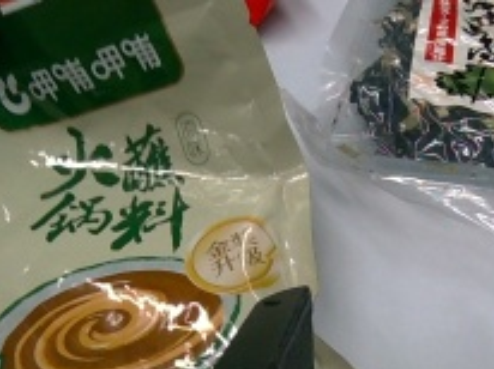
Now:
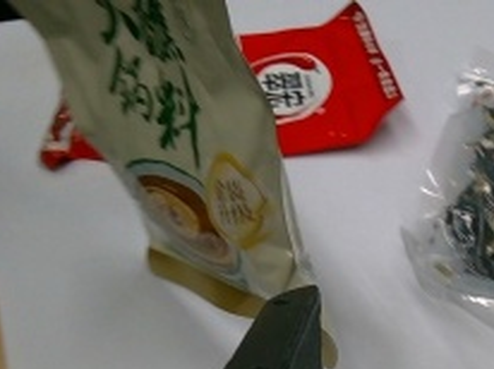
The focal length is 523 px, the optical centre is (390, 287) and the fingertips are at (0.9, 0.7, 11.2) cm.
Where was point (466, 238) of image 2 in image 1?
[375, 116]
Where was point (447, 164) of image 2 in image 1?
[350, 41]
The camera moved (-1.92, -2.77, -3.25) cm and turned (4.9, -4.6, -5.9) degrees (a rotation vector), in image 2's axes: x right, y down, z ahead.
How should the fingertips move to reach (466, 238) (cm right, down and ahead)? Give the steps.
In image 1: (375, 116)
Lens distortion: small
With the camera's turn undone = (375, 116) rotated by (-4.9, 4.6, 5.9) degrees = (432, 165)
Shift in y = 165 - 238 = -73 px
Pixels from centre = 165 - 287 = -122 px
Depth = (focal length * move down - pixels from centre * move ahead) / shift = (523 * (-2.77) - (-122) * (-3.25)) / (-73) = (-1448.71 - 396.5) / (-73) = -1845.21 / (-73) = 25.3 cm
Right of the camera = (x - centre x) * depth / focal length = (466 - 390) * 25.3 / 523 = 3.7 cm
Down from the camera = (y - centre y) * depth / focal length = (238 - 287) * 25.3 / 523 = -2.4 cm
From the fingertips = (right, down, depth) - fingertips = (3.7, -2.4, 25.3) - (0.9, 0.7, 11.2) = (2.8, -3.1, 14.1) cm
If I closed now, would that point be between the fingertips? no
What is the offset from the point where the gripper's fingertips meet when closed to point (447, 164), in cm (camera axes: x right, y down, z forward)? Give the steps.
In image 1: (350, 41)
Lens distortion: small
With the camera's turn undone = (350, 41) rotated by (-4.9, 4.6, 5.9) degrees = (415, 93)
Shift in y = 93 - 164 = -71 px
Pixels from centre = 93 - 287 = -194 px
Depth = (focal length * move down - pixels from centre * move ahead) / shift = (523 * (-2.77) - (-194) * (-3.25)) / (-71) = (-1448.71 - 630.5) / (-71) = -2079.21 / (-71) = 29.3 cm
Right of the camera = (x - centre x) * depth / focal length = (447 - 390) * 29.3 / 523 = 3.2 cm
Down from the camera = (y - centre y) * depth / focal length = (164 - 287) * 29.3 / 523 = -6.9 cm
From the fingertips = (right, down, depth) - fingertips = (3.2, -6.9, 29.3) - (0.9, 0.7, 11.2) = (2.3, -7.6, 18.1) cm
If I closed now, would that point be between the fingertips? no
